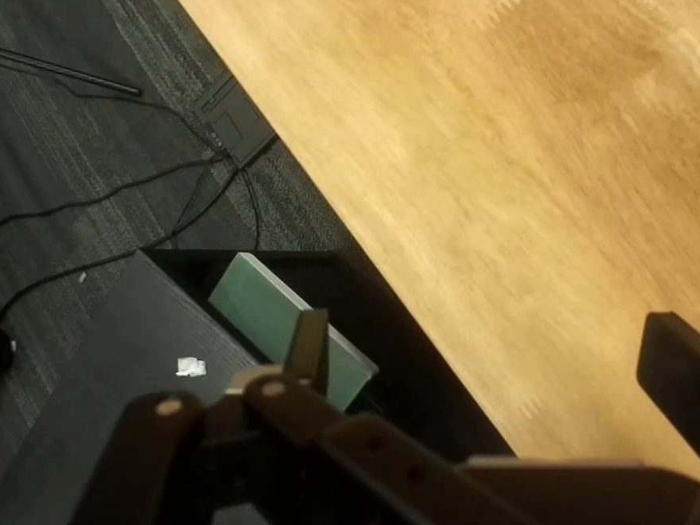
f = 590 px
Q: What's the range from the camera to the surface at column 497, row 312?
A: The surface at column 497, row 312 sits about 23.7 centimeters away.
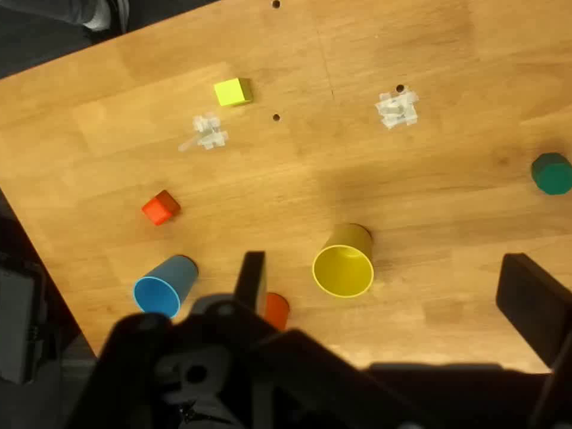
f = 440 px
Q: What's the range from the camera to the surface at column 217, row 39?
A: The surface at column 217, row 39 sits about 54.8 centimeters away.
